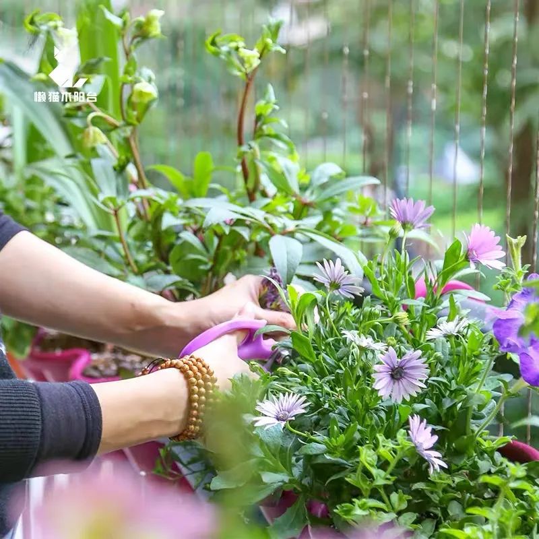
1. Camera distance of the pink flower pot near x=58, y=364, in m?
~1.40 m
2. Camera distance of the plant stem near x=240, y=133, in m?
~1.20 m
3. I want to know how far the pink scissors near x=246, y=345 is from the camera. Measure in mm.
~967 mm
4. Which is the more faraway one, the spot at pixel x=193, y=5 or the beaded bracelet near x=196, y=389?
the spot at pixel x=193, y=5
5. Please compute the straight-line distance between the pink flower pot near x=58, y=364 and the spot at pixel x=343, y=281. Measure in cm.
~60 cm
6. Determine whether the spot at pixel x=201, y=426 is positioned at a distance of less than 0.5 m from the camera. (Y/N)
N
